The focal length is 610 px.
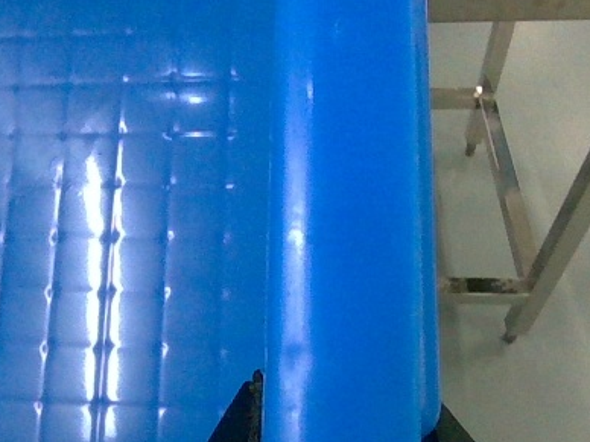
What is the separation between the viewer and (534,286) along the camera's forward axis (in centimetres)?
108.6

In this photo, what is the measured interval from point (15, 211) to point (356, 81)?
197 mm

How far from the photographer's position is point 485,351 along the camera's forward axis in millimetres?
1288

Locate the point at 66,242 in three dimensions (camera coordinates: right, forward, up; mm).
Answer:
(-87, 228, -8)

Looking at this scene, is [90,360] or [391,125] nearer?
[391,125]

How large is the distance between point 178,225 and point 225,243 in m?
0.019

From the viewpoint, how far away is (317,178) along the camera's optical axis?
69mm

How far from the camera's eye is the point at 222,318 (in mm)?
217

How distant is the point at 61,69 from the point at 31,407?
0.435 ft

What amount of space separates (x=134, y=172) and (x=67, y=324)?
0.206 ft

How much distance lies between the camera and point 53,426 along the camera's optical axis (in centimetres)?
21.0

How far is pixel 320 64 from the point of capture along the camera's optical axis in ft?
0.235

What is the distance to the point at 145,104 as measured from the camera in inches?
9.48

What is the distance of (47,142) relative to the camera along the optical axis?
239 mm

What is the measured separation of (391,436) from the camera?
63 millimetres

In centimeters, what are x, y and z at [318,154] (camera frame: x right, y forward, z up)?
(0.3, 7.0, 0.8)

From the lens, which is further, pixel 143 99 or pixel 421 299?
pixel 143 99

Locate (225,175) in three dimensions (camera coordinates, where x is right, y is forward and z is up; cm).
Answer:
(-2.6, 23.2, 1.7)

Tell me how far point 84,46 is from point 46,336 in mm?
116

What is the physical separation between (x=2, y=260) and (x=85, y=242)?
0.033m

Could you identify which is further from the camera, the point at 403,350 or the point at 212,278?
the point at 212,278
